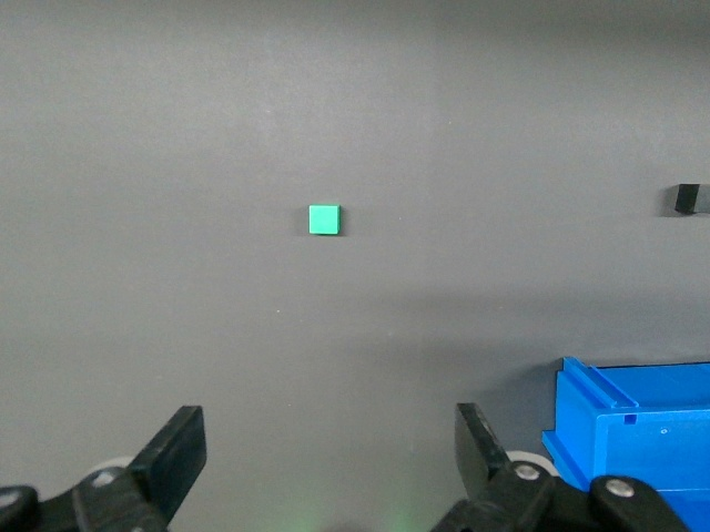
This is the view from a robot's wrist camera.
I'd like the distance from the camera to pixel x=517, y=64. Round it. 0.53 m
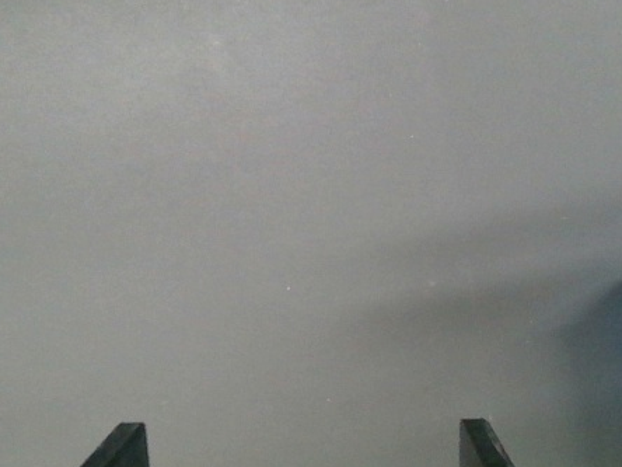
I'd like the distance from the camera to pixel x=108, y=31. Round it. 0.56 m
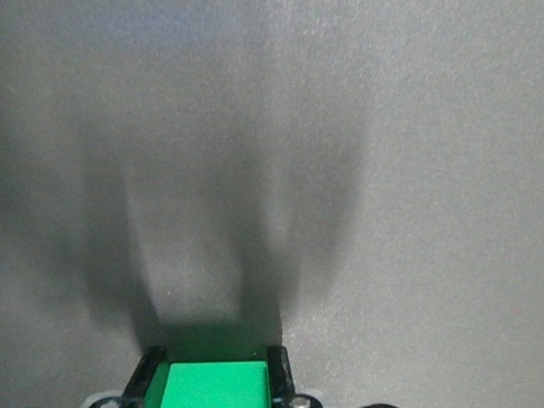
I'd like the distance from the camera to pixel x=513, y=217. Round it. 0.15 m
